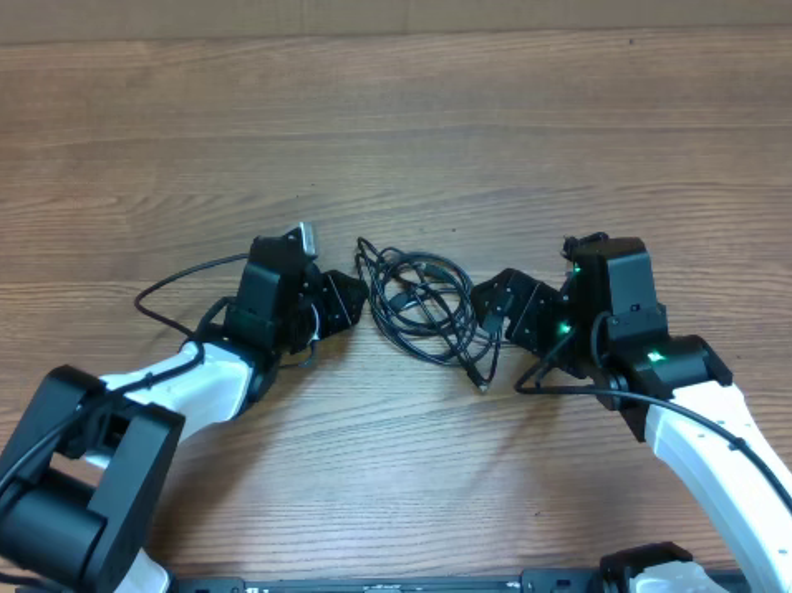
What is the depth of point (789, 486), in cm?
48.2
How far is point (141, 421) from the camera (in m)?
0.468
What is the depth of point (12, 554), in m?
0.452
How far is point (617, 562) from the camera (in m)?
0.694
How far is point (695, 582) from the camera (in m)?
0.629
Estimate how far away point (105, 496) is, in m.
0.454
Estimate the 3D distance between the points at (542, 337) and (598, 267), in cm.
12.0
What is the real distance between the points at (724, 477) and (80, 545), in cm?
40.9
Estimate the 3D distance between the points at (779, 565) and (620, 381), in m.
0.170
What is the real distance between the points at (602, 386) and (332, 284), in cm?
30.7
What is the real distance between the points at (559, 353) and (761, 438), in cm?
21.7
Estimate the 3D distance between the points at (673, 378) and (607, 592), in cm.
24.9
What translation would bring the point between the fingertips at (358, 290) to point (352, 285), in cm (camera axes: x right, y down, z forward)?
-0.9, -0.6, -3.4
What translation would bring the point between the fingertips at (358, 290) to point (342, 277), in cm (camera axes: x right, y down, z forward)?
-2.0, -1.5, -5.8
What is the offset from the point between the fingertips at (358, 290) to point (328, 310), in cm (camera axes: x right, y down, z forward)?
-3.5, 2.2, -9.4
